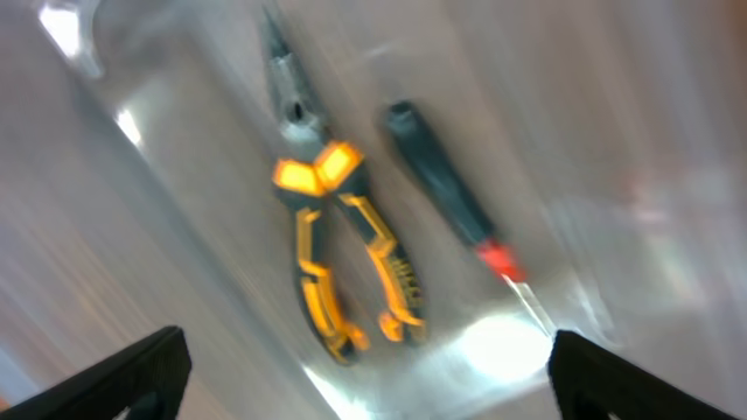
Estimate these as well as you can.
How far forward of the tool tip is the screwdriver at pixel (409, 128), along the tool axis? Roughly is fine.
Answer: The screwdriver at pixel (409, 128) lies ahead of the gripper tips, along the gripper axis, by 9 centimetres.
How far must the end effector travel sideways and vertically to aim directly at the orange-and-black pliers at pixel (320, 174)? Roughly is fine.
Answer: Aiming the tool tip at the orange-and-black pliers at pixel (320, 174) without moving forward requires 2 centimetres left and 2 centimetres up.
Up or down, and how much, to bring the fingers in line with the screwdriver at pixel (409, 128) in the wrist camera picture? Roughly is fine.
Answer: Aligning the fingers with the screwdriver at pixel (409, 128), as seen in the wrist camera, takes a vertical move of 3 centimetres up.
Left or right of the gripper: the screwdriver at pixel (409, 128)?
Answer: Horizontally, the screwdriver at pixel (409, 128) is offset from the gripper to the right.
